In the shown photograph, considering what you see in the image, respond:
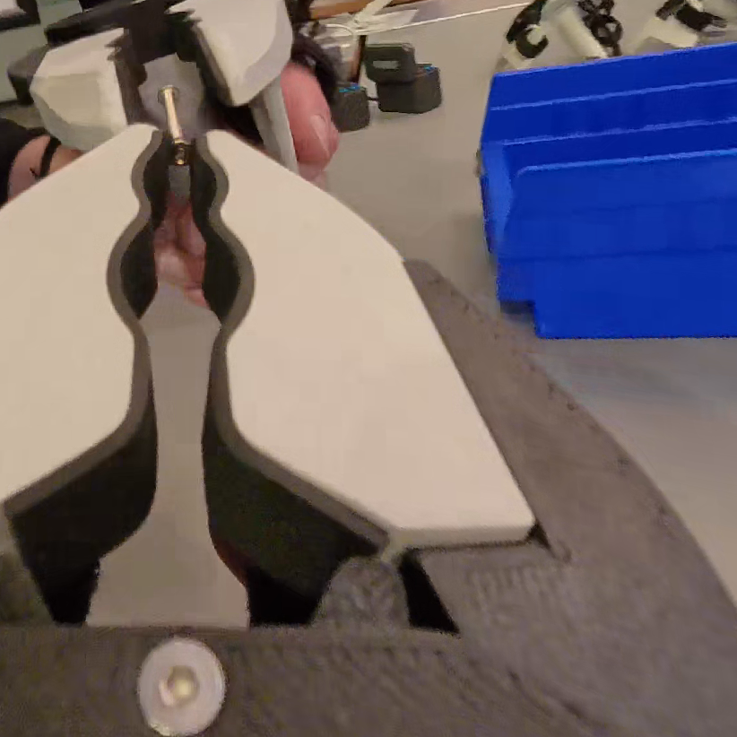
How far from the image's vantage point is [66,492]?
67 mm

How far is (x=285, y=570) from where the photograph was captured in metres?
0.081

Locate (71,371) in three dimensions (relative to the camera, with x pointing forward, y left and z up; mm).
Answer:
(76, 33, 0)

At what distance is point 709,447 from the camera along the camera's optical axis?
35.6cm

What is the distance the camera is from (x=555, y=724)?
0.200 ft

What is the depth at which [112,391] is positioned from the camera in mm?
75

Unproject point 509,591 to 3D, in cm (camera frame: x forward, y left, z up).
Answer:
(7.2, -1.0, -1.7)

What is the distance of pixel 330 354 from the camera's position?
0.085 metres

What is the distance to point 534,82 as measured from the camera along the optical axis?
20.75 inches

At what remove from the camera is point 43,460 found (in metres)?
0.068

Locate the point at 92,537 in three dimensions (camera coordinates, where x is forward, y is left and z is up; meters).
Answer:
(0.074, 0.028, -0.016)

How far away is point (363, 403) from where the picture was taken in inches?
3.21
